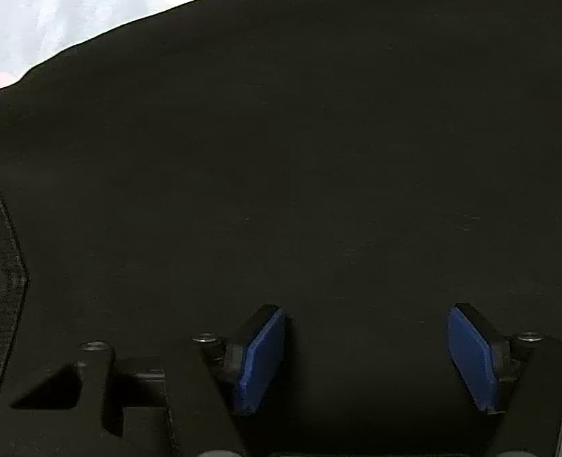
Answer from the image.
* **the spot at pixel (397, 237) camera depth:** 0.169 metres
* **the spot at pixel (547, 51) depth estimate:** 0.186 metres
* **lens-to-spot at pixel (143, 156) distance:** 0.213 metres
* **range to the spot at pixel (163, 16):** 0.250 metres
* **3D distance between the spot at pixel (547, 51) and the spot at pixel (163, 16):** 0.189 metres
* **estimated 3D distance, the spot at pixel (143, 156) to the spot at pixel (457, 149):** 0.127 metres
